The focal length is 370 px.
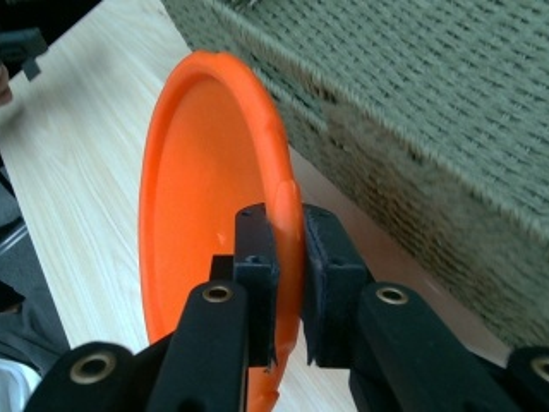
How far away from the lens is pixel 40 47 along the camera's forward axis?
0.331 meters

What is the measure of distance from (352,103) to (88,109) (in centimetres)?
36.0

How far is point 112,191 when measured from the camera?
351 millimetres

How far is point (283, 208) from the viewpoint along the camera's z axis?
0.289ft

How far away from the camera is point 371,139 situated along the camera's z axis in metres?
0.177

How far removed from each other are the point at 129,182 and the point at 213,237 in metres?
0.190

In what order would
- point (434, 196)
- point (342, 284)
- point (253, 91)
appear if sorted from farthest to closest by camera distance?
point (434, 196) → point (253, 91) → point (342, 284)

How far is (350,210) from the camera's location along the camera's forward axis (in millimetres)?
272

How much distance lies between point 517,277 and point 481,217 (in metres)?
0.032

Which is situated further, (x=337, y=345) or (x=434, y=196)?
(x=434, y=196)

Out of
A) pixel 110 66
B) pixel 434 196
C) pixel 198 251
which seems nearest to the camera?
pixel 434 196

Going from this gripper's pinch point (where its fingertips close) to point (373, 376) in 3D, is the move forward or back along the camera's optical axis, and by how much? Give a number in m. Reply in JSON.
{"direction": "back", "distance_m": 0.047}

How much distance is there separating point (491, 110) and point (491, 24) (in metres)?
0.080

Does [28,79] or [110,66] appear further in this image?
[28,79]

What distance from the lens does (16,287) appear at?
1285mm

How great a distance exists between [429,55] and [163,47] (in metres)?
0.283

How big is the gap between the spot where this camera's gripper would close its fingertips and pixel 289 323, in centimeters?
3.4

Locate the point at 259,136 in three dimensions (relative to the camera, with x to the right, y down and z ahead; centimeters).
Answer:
(-0.4, -1.8, 9.5)

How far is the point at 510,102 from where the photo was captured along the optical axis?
27.0 centimetres

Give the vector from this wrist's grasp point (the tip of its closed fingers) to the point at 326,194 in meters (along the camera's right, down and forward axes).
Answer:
(0.039, -0.015, 0.170)

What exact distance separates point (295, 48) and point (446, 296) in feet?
0.806

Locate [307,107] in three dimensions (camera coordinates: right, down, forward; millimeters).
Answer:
(19, -57, 216)

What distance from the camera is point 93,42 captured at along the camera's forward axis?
0.473 metres

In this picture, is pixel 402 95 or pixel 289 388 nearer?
pixel 289 388

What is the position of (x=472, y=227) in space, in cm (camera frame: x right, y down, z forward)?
(7.9, 0.9, 15.6)

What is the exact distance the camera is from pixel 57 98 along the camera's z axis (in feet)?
1.458

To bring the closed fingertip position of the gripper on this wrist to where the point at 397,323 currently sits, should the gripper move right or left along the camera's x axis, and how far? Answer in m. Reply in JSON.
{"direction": "right", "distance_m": 0.020}
